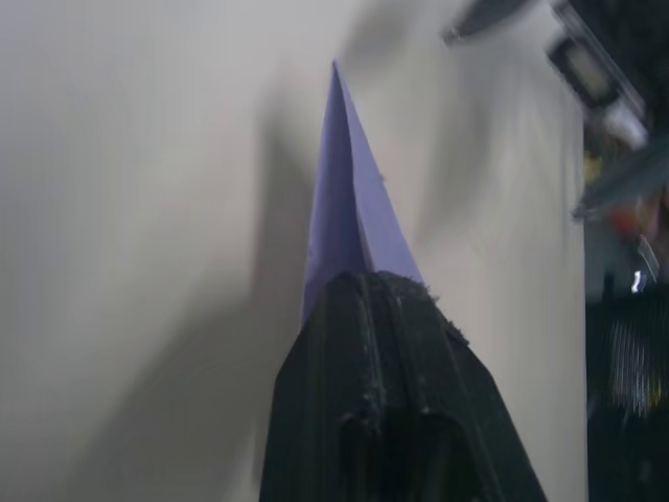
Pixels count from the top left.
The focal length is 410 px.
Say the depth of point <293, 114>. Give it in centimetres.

approximately 14.9 cm

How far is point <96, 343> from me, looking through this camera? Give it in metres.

approximately 0.090 m

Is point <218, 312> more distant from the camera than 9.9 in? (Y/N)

N

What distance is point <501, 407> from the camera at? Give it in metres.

approximately 0.062 m

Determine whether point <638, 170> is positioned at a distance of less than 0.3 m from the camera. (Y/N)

Y

